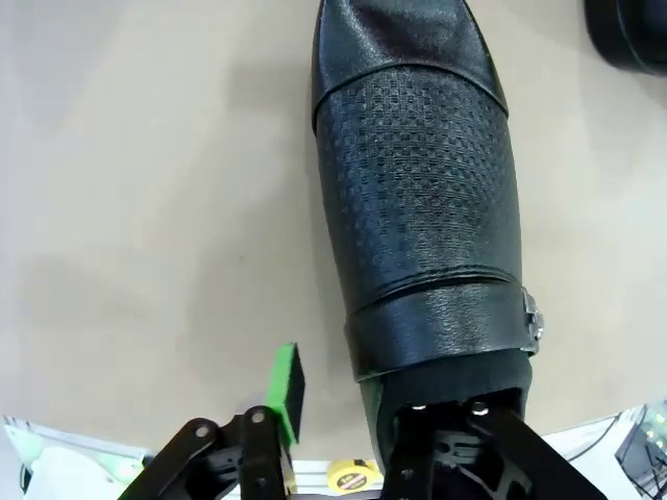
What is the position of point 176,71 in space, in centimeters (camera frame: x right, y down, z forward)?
(-7.2, -8.4, 14.7)

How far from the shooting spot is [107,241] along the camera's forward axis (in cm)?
17.0

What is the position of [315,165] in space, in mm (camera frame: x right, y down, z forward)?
(-9, -42, 171)

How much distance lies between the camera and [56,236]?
165 millimetres

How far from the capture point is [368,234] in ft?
0.397

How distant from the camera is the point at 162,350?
0.196m

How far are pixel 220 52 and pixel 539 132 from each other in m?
0.166

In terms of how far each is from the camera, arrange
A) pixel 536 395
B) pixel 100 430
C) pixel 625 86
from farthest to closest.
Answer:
pixel 536 395, pixel 100 430, pixel 625 86

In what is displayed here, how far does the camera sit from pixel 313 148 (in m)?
0.169

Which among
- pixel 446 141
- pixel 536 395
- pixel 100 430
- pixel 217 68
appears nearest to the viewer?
pixel 446 141

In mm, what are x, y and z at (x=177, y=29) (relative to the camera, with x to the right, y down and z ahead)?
(-72, -103, 140)

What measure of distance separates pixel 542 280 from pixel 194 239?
0.660 ft

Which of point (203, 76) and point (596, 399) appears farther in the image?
point (596, 399)

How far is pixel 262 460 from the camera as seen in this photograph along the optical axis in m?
0.082

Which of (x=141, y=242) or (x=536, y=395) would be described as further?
(x=536, y=395)

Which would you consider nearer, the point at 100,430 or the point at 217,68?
the point at 217,68

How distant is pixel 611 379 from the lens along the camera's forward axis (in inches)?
10.32

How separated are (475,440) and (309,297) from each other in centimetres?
12.1

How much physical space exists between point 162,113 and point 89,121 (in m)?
0.040

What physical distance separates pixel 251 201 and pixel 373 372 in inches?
3.94

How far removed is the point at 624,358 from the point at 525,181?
0.211 m

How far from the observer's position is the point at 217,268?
18.3 centimetres

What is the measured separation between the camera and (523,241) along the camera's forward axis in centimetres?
19.9
